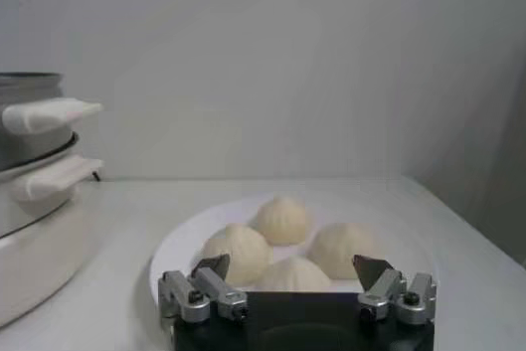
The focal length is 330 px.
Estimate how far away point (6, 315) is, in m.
0.295
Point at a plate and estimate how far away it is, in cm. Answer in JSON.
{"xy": [403, 247], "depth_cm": 41.6}
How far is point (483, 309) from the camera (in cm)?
35.1
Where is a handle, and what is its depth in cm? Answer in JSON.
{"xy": [29, 118], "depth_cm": 26.1}
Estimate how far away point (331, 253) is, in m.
0.354
